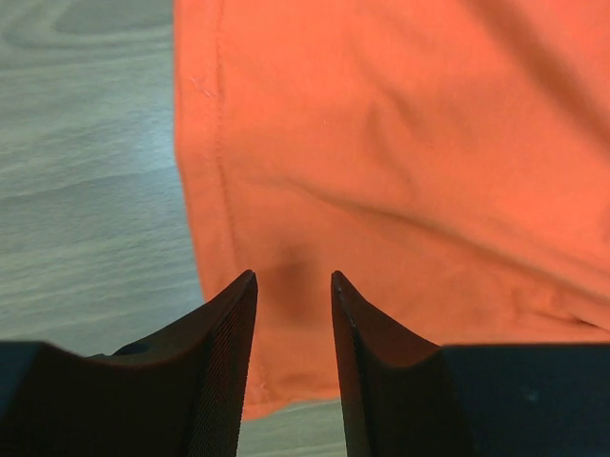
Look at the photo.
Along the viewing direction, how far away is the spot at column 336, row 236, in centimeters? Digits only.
17.2
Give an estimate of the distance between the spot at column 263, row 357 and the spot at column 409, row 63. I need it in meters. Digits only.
0.152
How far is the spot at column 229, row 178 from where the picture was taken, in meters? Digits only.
0.168
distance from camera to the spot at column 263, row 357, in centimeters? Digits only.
18.7
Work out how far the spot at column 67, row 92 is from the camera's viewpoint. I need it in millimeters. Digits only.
162
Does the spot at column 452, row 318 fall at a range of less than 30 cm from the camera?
Yes
